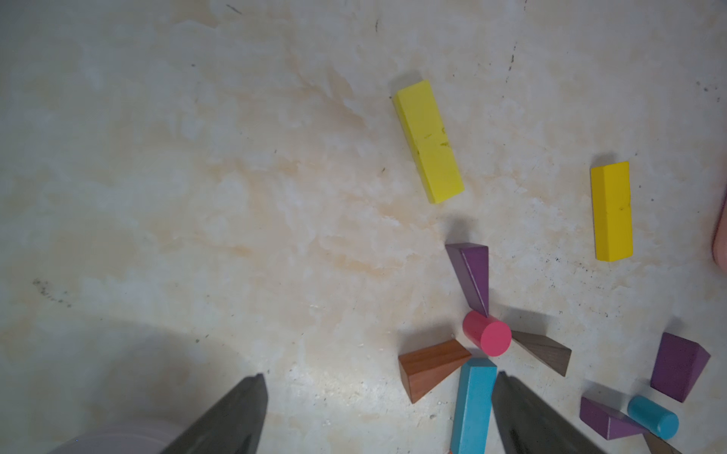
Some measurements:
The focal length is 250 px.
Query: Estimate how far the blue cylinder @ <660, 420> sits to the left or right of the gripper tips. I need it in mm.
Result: My estimate is 304 mm right.
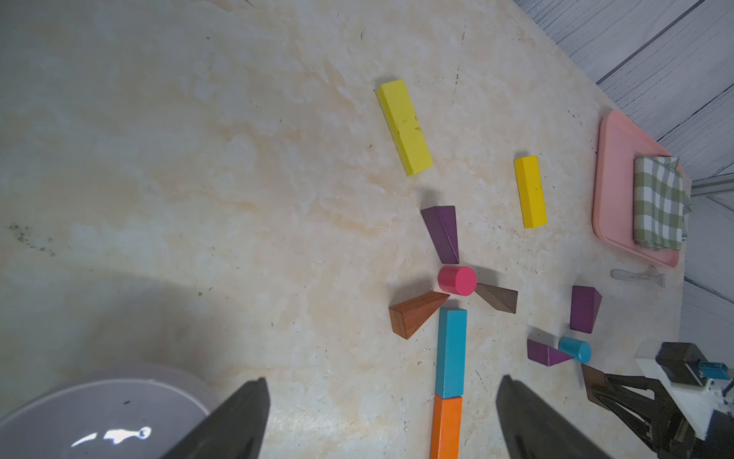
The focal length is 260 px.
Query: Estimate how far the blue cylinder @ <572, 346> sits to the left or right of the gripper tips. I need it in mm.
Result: My estimate is 278 mm right.
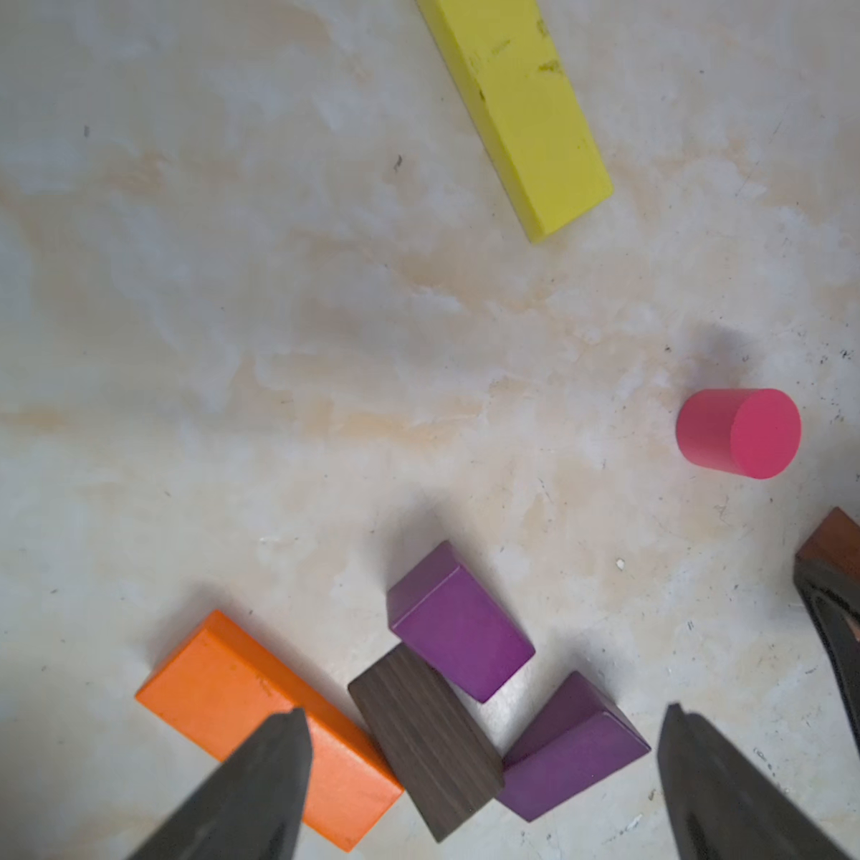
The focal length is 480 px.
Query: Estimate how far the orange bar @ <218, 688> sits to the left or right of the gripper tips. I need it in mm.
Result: My estimate is 80 mm left.
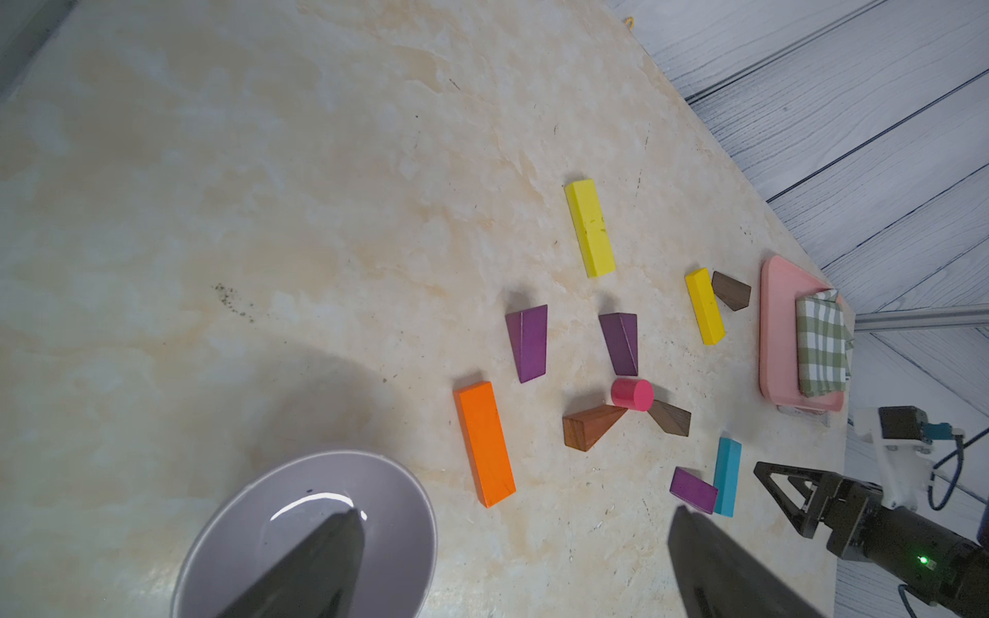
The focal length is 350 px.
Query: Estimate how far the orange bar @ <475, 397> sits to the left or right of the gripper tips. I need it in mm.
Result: My estimate is 24 mm left.
